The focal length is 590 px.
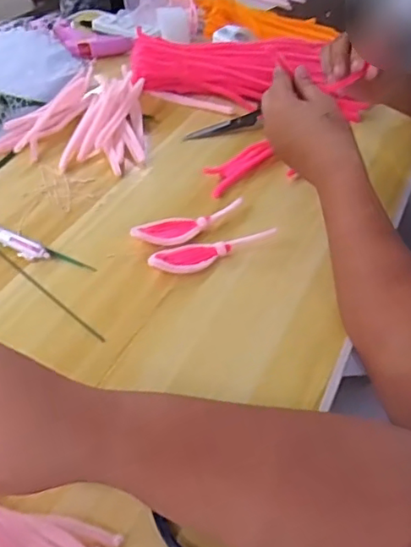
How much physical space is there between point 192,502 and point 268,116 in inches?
14.52

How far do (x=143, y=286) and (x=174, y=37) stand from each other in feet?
1.709

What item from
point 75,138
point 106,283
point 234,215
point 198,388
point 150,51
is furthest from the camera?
point 150,51

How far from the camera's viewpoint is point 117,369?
1.468ft

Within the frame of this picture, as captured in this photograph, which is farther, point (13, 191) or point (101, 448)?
point (13, 191)

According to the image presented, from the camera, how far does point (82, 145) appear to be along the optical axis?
64.8 cm

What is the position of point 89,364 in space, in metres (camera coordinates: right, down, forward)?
(-0.088, 0.069, 0.449)

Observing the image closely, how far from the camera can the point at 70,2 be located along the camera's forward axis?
1.767m

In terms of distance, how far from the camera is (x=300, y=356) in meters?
0.459

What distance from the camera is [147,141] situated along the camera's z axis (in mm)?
677

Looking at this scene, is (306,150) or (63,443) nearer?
(63,443)

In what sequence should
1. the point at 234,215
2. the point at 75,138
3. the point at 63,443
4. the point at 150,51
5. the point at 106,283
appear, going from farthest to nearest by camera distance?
the point at 150,51 → the point at 75,138 → the point at 234,215 → the point at 106,283 → the point at 63,443

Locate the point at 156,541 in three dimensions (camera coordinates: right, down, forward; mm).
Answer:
(-30, 161, 362)

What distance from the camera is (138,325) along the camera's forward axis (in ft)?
1.568

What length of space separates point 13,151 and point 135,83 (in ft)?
0.621

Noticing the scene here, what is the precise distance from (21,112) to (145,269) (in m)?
0.294

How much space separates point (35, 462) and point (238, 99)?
0.572 m

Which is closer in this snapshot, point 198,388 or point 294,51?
point 198,388

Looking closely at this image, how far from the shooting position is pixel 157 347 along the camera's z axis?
46.4cm

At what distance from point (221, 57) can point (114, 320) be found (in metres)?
0.445

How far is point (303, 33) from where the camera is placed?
2.959 feet

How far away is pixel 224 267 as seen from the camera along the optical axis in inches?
20.85

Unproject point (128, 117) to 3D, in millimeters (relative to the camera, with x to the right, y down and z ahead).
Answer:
(-92, -186, 698)
